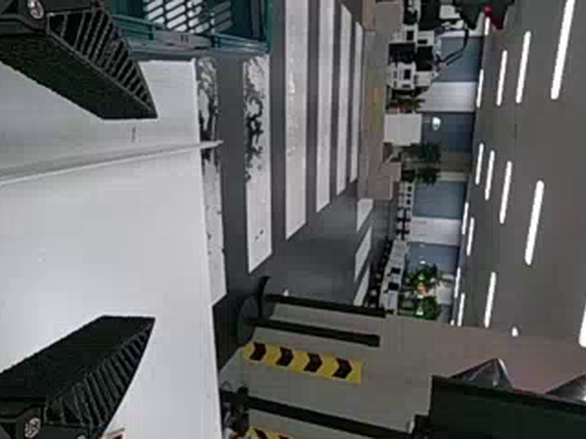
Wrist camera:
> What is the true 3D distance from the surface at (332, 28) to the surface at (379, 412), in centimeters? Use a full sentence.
The estimated distance from the surface at (379, 412) to the surface at (332, 28) is 359.8 centimeters.
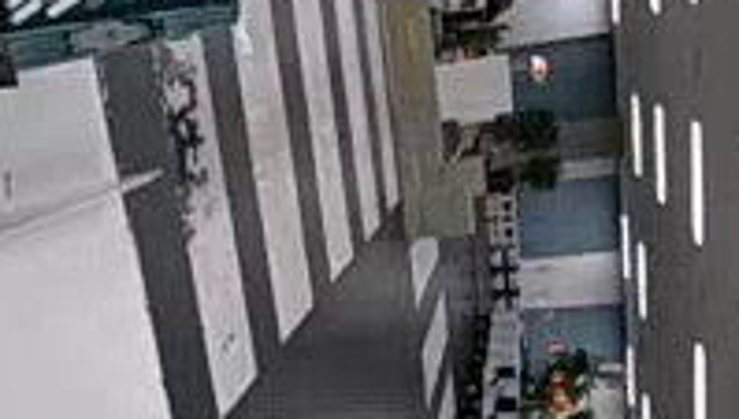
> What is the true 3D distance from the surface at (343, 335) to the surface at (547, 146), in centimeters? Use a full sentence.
The estimated distance from the surface at (547, 146) to the surface at (343, 335) is 1029.5 centimeters.
